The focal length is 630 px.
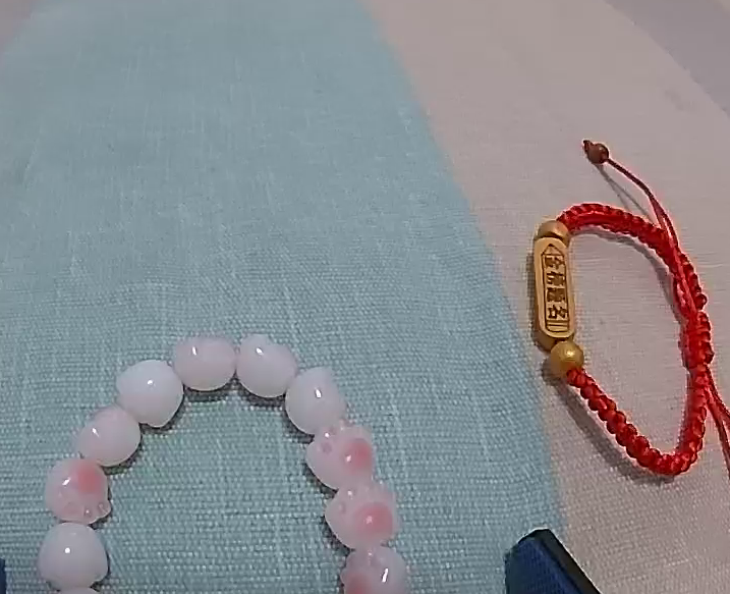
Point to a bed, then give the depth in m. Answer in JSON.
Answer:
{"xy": [216, 47], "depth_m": 0.209}

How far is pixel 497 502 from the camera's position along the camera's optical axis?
110 millimetres

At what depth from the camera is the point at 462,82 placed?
208 mm

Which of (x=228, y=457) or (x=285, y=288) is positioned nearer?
(x=228, y=457)

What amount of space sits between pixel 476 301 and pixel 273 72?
110mm

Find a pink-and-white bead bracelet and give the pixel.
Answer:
[221,546]

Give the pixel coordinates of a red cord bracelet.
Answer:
(634, 342)

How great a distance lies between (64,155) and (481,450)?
0.14 metres

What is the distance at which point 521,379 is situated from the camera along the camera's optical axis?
0.419ft

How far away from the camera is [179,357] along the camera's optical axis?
11.7 cm

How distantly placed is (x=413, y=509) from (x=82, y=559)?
0.06 m

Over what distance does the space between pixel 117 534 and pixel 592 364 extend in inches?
4.07

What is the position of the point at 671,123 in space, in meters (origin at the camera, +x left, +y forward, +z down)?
(-0.120, 0.216, -0.069)

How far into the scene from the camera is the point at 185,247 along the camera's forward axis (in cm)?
14.2

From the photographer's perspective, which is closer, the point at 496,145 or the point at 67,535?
the point at 67,535

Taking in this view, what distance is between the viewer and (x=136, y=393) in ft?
0.36

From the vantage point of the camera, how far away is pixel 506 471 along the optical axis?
11.4 centimetres

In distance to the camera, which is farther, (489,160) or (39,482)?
(489,160)

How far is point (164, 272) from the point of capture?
136 millimetres

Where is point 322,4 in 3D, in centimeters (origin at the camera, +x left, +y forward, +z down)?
(1.3, 24.2, -12.3)
